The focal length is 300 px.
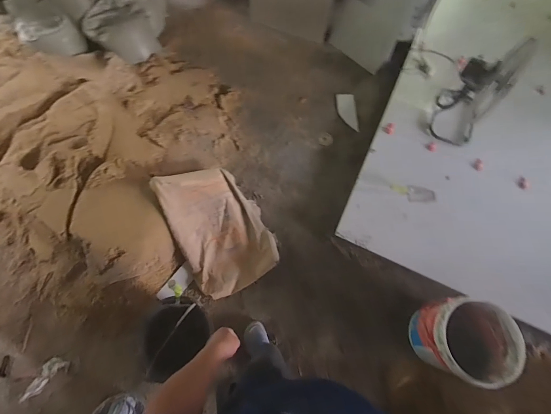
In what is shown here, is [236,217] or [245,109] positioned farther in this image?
[245,109]

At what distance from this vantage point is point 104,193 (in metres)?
1.437

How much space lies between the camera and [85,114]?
161.0cm

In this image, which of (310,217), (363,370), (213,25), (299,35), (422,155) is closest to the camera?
(363,370)

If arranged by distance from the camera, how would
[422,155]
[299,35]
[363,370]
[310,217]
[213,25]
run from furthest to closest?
[213,25] → [299,35] → [422,155] → [310,217] → [363,370]

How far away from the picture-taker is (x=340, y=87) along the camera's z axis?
6.953 feet

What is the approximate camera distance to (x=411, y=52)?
199.7 centimetres

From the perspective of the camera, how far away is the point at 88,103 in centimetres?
163.2

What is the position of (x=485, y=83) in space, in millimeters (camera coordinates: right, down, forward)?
(1083, -637, 1546)

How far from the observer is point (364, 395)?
1353 millimetres

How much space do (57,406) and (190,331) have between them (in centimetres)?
77.7

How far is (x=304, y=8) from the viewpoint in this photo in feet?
6.756

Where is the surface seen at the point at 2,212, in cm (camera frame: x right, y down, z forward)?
(-141.3, 2.8, 155.1)

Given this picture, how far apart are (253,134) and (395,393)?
62.58 inches

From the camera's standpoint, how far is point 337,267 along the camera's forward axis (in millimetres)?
1570

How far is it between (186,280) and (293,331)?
0.580 meters

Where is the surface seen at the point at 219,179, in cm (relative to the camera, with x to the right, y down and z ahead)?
(-29.3, -14.7, 157.4)

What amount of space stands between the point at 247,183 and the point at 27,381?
4.478 ft

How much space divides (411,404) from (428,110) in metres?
1.601

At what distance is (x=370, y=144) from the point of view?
5.735ft

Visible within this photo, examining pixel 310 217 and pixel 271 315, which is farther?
pixel 310 217

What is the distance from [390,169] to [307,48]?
1.164 m

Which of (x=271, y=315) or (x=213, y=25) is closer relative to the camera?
(x=271, y=315)
